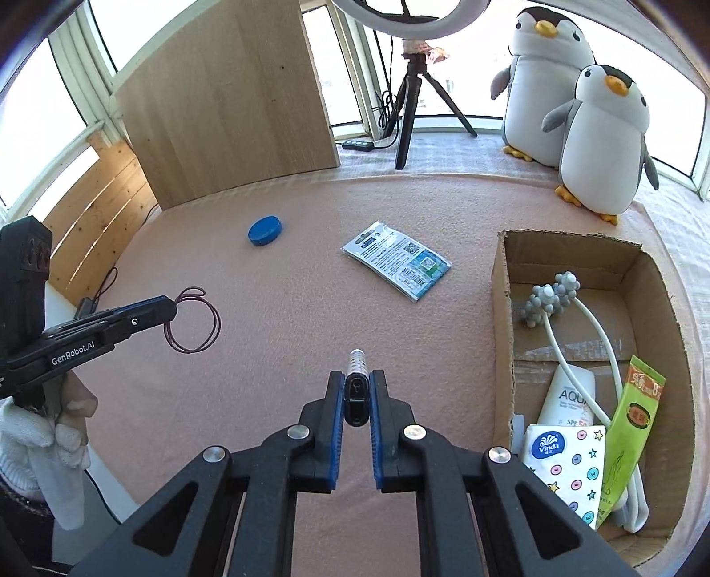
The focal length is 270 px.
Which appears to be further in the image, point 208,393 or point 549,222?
point 549,222

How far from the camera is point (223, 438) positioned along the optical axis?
0.689 ft

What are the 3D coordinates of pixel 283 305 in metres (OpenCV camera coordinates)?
(-0.077, 0.018, 0.288)

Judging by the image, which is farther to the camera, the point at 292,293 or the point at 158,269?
the point at 158,269

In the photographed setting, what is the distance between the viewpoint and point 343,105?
49.0 centimetres

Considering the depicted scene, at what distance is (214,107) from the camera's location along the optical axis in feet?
1.30

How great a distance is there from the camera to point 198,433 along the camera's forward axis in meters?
0.22

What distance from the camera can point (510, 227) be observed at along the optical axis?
0.28 metres

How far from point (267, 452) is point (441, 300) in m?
0.21

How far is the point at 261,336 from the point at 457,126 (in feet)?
1.65

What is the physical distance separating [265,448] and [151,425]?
0.30 metres

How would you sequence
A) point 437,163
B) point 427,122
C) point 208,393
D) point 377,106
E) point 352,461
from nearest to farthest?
point 352,461 → point 208,393 → point 437,163 → point 377,106 → point 427,122

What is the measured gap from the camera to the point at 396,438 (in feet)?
0.23

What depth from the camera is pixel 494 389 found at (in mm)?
184

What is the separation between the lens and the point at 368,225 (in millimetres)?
331

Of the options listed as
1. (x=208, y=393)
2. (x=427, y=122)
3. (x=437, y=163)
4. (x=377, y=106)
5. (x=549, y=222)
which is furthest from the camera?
(x=427, y=122)

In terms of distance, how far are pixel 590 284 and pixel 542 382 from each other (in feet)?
0.39

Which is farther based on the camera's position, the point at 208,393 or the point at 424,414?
the point at 208,393

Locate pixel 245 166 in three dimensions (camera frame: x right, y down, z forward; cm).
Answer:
(-22.0, -25.0, 48.6)

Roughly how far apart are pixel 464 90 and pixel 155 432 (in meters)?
0.73

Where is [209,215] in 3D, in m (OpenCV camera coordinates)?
(-0.290, -0.150, 0.484)

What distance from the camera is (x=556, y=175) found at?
32.1cm

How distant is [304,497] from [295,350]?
0.443 ft
